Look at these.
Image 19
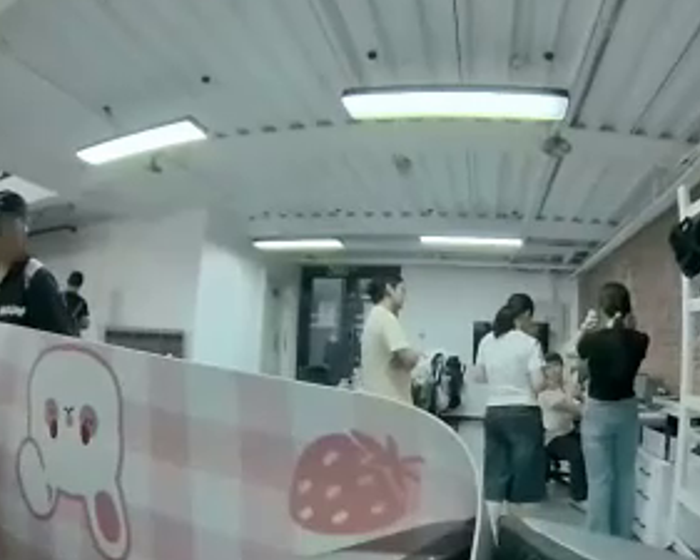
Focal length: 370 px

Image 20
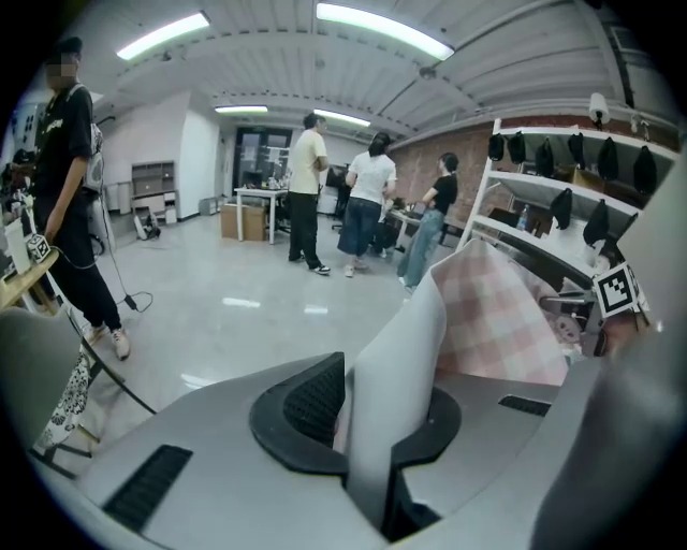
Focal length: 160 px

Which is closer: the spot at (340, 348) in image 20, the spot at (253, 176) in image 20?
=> the spot at (340, 348) in image 20
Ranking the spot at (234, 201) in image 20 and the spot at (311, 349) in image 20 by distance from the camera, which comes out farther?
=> the spot at (234, 201) in image 20
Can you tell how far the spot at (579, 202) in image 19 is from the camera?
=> 11.4 ft
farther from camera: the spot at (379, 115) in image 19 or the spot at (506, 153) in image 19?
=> the spot at (506, 153) in image 19
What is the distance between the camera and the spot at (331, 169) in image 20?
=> 13.8 ft
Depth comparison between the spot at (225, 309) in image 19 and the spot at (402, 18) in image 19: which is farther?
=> the spot at (225, 309) in image 19
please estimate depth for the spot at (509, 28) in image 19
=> 5.6 ft
